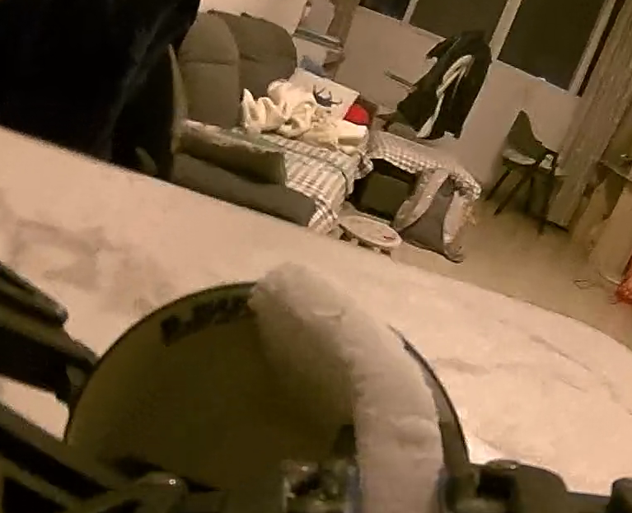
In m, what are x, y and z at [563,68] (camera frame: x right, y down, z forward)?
(1.829, -1.453, 4.241)

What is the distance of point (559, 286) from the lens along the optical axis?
10.312 ft

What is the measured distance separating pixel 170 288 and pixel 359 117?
2.734m

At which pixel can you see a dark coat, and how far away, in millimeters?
[80, 44], 911 millimeters

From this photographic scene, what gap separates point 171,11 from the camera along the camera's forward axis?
97.2 cm

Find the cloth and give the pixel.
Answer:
(376, 382)

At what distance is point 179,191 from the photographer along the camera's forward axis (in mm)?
512

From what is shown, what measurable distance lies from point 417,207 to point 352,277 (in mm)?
2445

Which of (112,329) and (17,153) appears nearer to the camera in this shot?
(112,329)

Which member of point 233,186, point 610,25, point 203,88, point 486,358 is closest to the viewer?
point 486,358

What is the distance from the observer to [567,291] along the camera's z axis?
3.121m

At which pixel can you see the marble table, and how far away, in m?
[550,366], 0.423 m

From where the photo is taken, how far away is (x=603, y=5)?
158.84 inches

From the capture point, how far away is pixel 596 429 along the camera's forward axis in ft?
1.169

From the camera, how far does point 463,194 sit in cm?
289.0

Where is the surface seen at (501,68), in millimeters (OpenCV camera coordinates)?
(1343, -1416, 4284)

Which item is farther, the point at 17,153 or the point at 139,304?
the point at 17,153

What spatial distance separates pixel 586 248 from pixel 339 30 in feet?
7.742

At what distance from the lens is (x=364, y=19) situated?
4285 millimetres

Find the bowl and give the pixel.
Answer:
(187, 390)

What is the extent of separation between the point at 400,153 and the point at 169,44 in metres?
2.091
